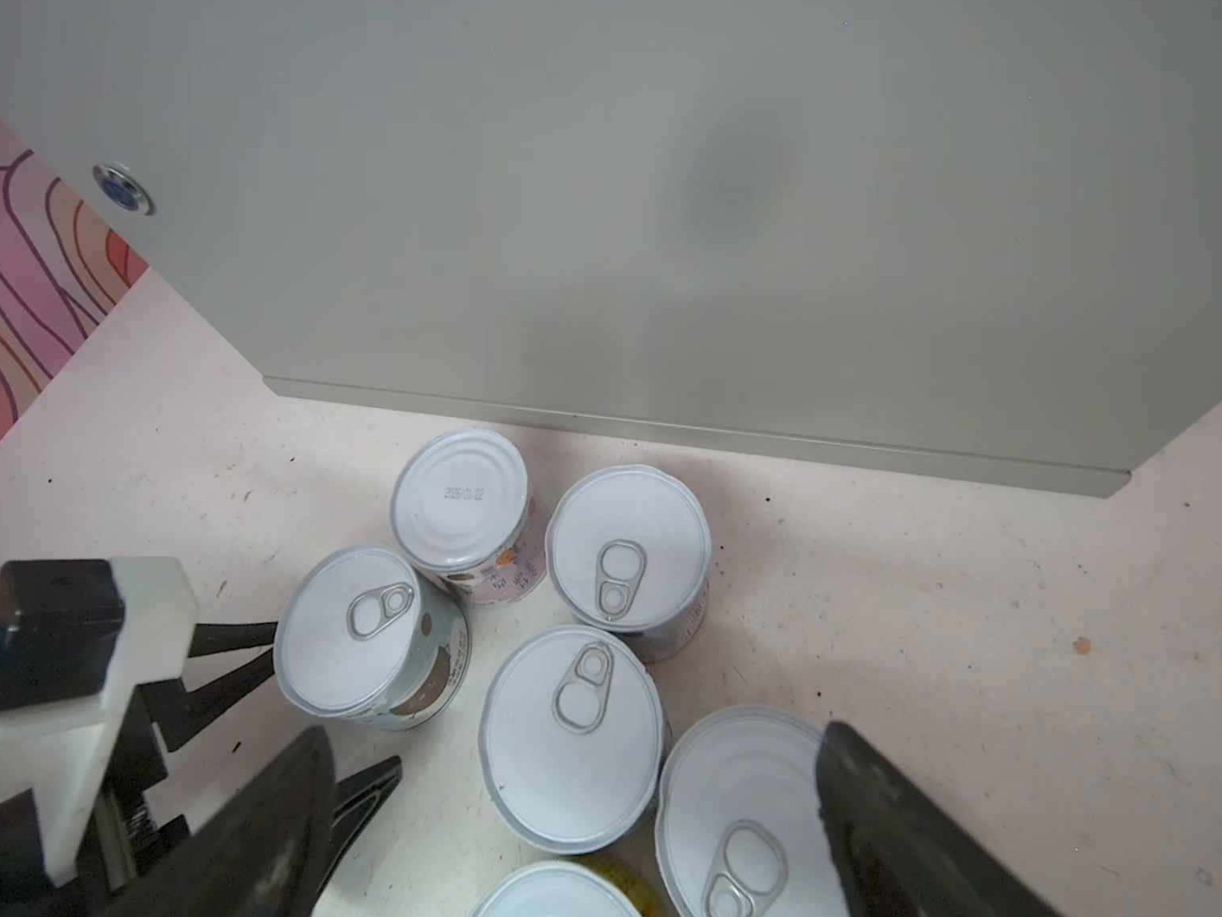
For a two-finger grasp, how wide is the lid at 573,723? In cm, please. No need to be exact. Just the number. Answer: 7
